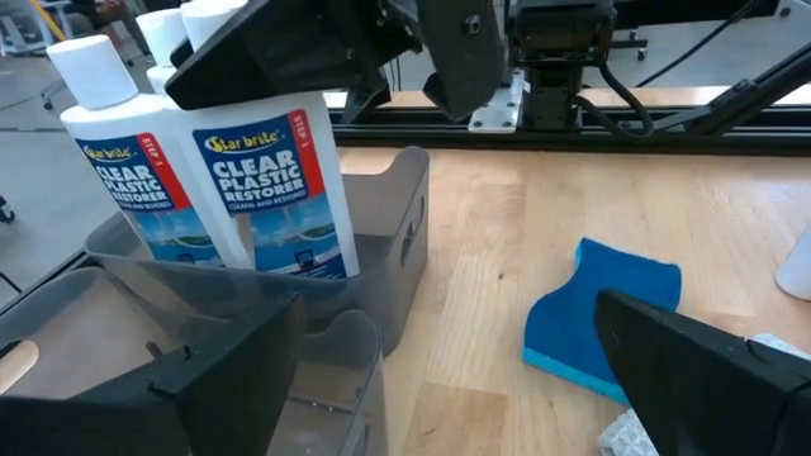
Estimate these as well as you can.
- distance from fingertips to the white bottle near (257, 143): 123 millimeters.
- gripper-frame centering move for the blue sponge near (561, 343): Right 76 millimeters / down 82 millimeters.
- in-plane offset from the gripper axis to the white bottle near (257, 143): Left 78 millimeters / up 30 millimeters.
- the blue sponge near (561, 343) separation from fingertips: 149 millimeters.
